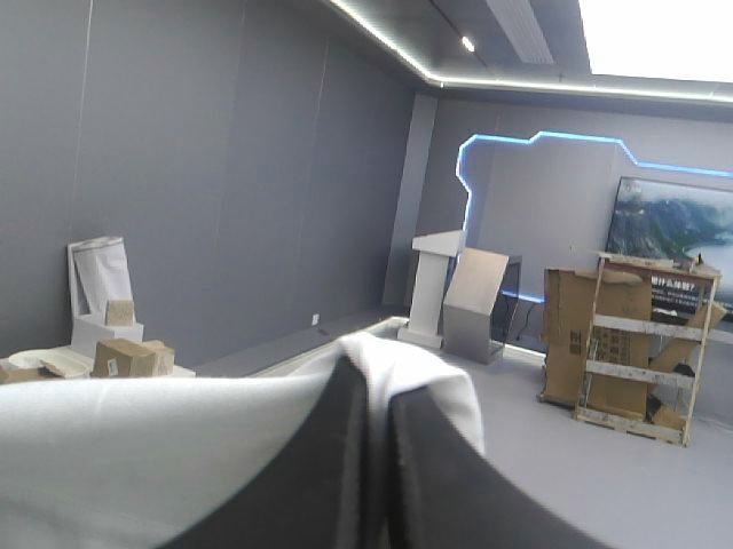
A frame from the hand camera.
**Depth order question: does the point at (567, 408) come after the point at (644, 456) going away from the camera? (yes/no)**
yes

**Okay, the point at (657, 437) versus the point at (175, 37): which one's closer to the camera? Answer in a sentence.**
Pretty sure it's the point at (175, 37).

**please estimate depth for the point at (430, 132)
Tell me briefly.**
About 6.31m from the camera.

